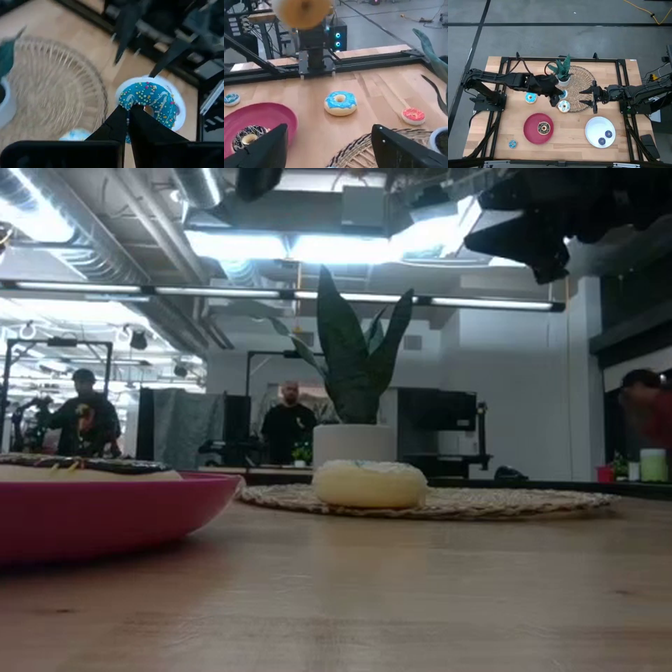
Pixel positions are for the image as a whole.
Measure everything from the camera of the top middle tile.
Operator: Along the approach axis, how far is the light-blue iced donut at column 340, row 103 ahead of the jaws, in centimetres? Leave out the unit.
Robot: 34.4
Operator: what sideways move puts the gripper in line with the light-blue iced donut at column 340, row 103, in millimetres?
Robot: 56 to the right
